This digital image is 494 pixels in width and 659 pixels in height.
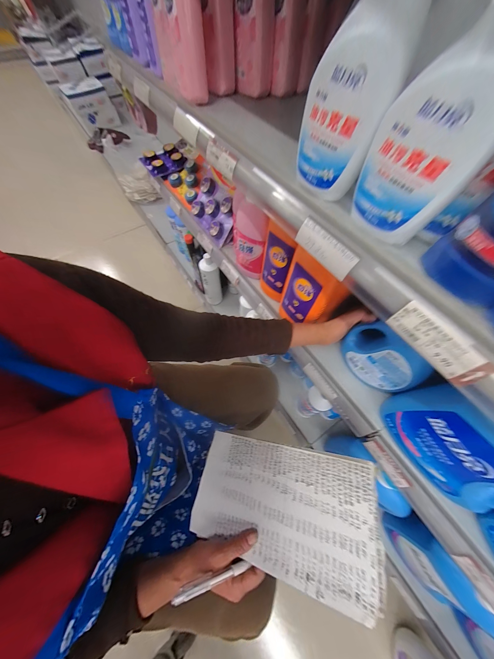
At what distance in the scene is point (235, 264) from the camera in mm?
634

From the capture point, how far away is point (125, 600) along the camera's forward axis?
0.298m

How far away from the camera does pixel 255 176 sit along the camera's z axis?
14.03 inches

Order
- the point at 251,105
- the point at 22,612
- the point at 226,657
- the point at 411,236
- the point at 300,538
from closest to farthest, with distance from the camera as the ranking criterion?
the point at 22,612
the point at 411,236
the point at 300,538
the point at 251,105
the point at 226,657

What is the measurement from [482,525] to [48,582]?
591mm

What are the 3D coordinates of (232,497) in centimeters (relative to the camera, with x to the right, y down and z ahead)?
(-2.5, 28.1, 36.2)

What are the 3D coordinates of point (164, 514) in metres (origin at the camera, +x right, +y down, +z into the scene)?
(-0.154, 0.344, 0.400)

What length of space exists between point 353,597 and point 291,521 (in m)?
0.091

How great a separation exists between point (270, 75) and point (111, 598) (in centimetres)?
95.4

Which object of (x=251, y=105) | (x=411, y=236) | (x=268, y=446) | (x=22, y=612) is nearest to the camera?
(x=22, y=612)

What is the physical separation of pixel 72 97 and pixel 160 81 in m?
1.830

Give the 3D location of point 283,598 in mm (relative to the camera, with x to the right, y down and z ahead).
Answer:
(119, 871, 698)

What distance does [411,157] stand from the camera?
0.200 meters

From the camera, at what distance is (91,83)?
1483 millimetres

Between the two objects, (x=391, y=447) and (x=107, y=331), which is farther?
(x=391, y=447)

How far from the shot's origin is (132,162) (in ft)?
3.976

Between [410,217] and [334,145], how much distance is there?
0.120m

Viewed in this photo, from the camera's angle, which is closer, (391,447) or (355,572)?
(355,572)

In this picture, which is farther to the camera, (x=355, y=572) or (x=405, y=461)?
(x=405, y=461)

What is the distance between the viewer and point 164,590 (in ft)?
0.985

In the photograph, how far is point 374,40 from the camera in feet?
0.605

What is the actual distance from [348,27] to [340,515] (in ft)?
1.767

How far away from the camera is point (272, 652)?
632 millimetres
